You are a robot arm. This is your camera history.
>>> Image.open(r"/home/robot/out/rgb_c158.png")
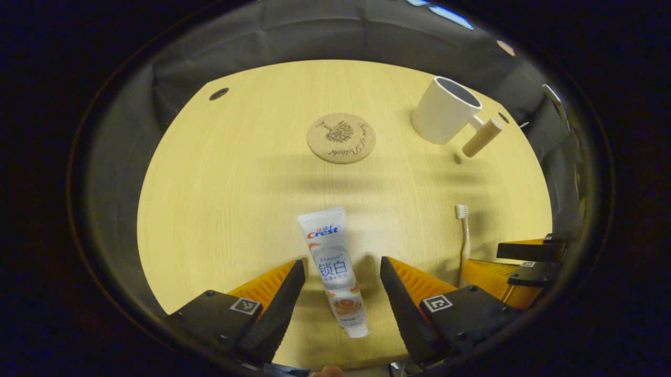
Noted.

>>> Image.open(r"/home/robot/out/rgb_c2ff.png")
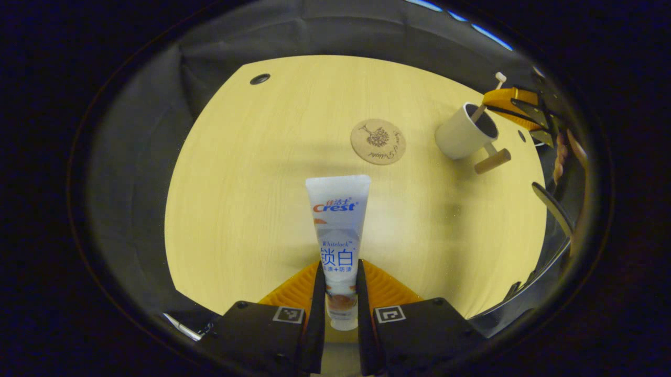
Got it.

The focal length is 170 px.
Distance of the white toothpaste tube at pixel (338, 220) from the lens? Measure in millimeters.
about 94 millimeters

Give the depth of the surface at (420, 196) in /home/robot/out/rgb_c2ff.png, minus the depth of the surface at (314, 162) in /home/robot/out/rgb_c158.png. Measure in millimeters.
49 millimeters

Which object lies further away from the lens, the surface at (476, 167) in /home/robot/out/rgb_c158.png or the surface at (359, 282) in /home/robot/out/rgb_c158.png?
the surface at (476, 167) in /home/robot/out/rgb_c158.png

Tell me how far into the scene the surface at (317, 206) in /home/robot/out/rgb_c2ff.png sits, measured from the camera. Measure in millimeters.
about 93 millimeters

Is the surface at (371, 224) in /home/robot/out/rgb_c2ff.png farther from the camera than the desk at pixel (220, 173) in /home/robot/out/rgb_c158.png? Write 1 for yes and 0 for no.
1

